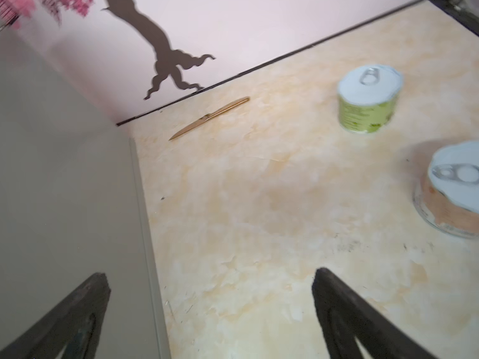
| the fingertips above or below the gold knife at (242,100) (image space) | Below. |
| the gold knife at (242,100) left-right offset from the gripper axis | 8.2 cm to the right. |
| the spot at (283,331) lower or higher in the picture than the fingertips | Lower. |
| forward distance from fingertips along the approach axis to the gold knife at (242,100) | 43.6 cm. |
